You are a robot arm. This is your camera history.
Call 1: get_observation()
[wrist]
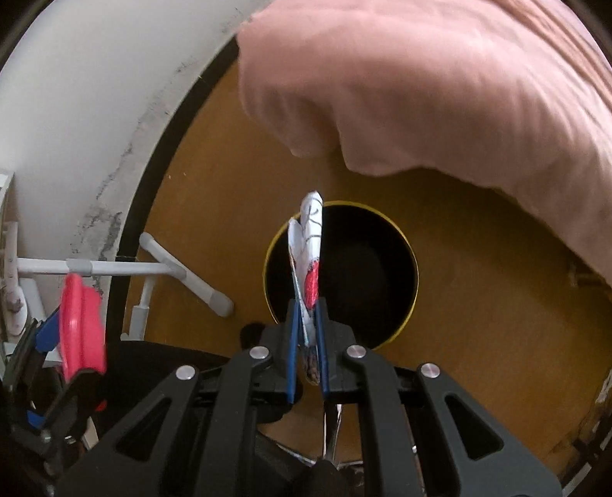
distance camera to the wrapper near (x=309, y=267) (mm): 113
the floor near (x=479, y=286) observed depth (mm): 471
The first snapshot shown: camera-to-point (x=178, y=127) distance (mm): 752
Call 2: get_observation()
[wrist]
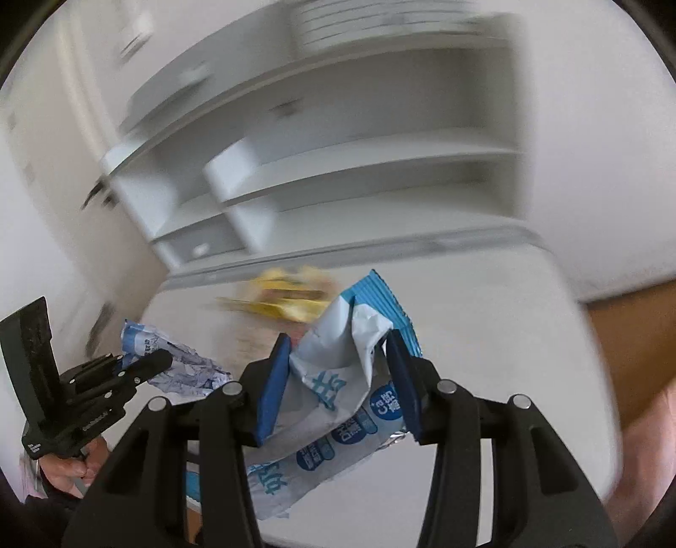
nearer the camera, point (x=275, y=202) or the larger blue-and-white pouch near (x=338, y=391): larger blue-and-white pouch near (x=338, y=391)
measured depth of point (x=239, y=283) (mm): 433
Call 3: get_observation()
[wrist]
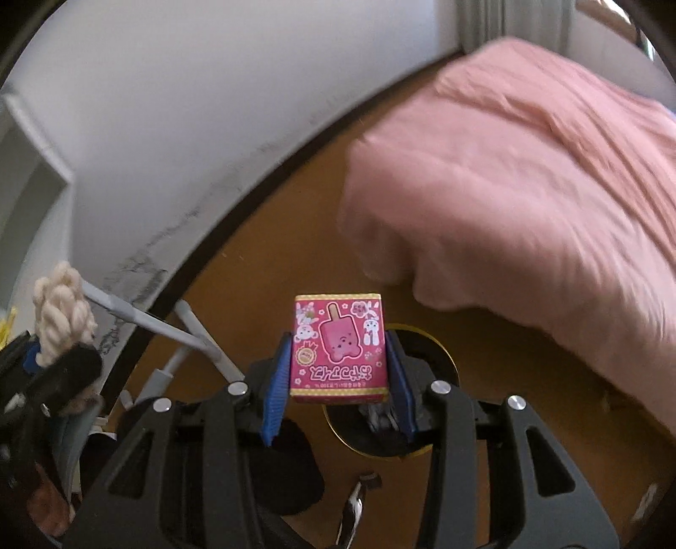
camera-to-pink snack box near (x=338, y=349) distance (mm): 104
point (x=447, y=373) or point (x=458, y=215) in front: point (x=458, y=215)
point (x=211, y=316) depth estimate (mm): 826
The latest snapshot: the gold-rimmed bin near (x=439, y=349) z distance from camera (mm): 418
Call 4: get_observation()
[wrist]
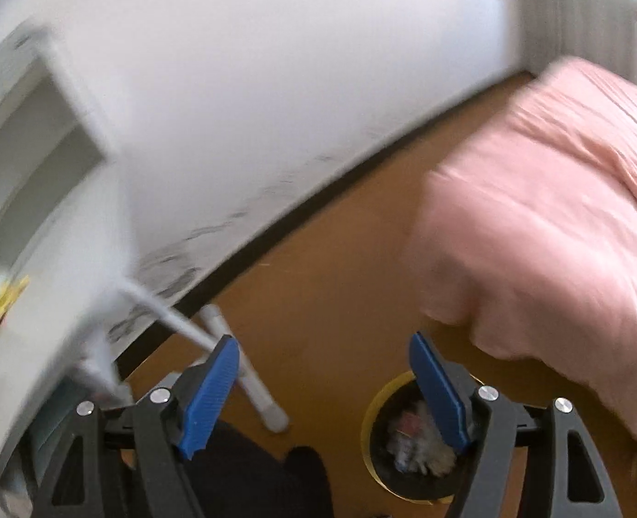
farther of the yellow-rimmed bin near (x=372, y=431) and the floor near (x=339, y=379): floor
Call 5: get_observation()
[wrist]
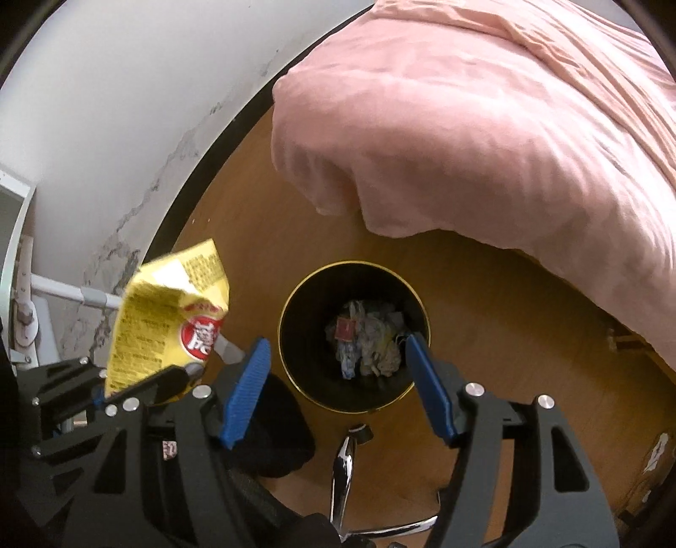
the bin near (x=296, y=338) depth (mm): 456
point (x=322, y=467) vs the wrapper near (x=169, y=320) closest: wrapper near (x=169, y=320)
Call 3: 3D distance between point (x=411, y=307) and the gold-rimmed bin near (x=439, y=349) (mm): 286
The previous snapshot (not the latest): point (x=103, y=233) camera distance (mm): 208
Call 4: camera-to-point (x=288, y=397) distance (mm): 704
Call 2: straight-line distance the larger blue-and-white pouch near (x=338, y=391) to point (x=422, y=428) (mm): 44
